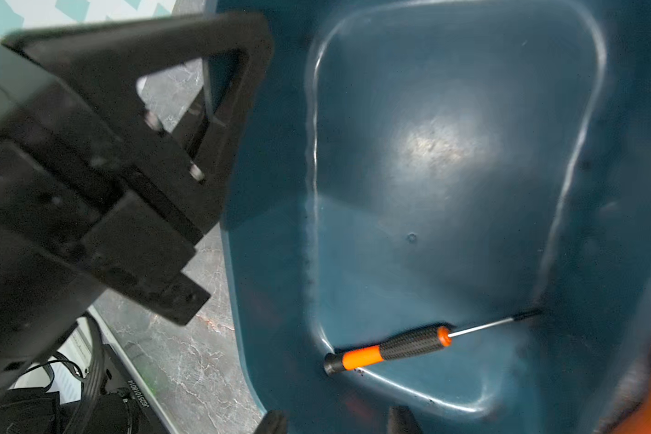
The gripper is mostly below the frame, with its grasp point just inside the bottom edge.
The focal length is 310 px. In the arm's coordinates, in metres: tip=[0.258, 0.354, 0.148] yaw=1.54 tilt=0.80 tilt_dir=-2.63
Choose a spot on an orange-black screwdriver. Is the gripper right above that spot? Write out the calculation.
Orange-black screwdriver: at (392, 345)
Where the gripper would land: (426, 376)
Offset right in the image ~ -0.017 m
Offset up in the image ~ 0.018 m
Image right, in the arm's axes = (cos(yaw), sin(yaw)) = (cos(1.54), sin(1.54)) = (0.031, 1.000)
Image up, in the arm's axes = (-sin(yaw), cos(yaw)) = (-1.000, 0.031)
Move = offset right * image right + offset up * image up = -0.017 * (0.031, 1.000) + 0.018 * (-1.000, 0.031) = (-0.019, -0.016) m
Target = tip + move = (0.258, 0.354) + (-0.019, -0.016) = (0.239, 0.338) m
Distance to move = sqrt((-0.019)**2 + (-0.016)**2) = 0.025 m
Lined up (within 0.02 m)? 0.025 >= 0.02, so no
